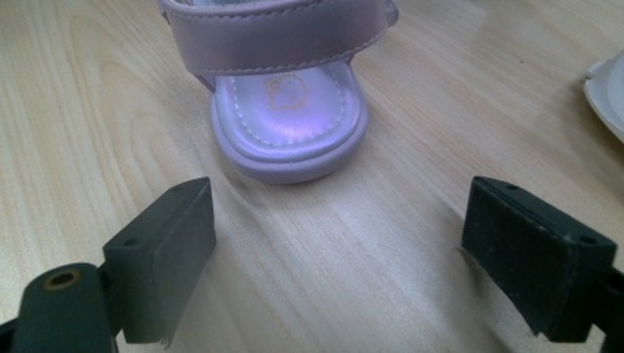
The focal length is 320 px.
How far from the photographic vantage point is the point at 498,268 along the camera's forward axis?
0.253ft

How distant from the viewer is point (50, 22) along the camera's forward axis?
0.159m

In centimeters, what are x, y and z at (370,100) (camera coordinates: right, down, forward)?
(2.4, -3.1, 13.1)

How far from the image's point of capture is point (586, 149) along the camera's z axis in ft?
0.389

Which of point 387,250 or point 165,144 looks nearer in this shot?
point 387,250

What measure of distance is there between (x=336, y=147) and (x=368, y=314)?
5.1cm

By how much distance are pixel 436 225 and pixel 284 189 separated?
0.052m

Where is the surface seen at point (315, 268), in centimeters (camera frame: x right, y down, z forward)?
(0.1, 2.9, 9.9)

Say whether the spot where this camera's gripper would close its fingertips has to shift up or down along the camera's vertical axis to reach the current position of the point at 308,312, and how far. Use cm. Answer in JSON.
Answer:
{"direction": "down", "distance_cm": 3.3}

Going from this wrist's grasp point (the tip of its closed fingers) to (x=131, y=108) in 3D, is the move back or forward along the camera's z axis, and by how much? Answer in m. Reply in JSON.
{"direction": "forward", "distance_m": 0.019}

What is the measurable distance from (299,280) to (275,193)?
31 mm

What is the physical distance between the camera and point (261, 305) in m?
0.094

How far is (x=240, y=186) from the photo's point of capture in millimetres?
113

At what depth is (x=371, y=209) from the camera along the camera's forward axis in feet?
0.355

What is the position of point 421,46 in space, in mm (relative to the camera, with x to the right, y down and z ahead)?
(51, -60, 147)

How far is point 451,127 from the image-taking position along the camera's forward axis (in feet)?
0.407

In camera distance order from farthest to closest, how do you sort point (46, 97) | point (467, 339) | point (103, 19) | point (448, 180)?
point (103, 19) → point (46, 97) → point (448, 180) → point (467, 339)

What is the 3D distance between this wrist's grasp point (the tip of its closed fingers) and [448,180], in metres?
0.040

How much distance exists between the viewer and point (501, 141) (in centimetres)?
12.1

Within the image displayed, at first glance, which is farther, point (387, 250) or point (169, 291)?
point (387, 250)

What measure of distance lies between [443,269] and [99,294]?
0.089 m

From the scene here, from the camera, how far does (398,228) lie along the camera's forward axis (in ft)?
0.343

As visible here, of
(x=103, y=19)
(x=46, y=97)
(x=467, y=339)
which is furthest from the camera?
(x=103, y=19)

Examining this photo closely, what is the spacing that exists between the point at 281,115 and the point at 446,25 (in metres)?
0.103

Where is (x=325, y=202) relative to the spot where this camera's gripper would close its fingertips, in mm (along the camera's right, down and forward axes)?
(-4, 2, -3)

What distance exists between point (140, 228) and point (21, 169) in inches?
3.58

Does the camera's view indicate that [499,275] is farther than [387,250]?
No
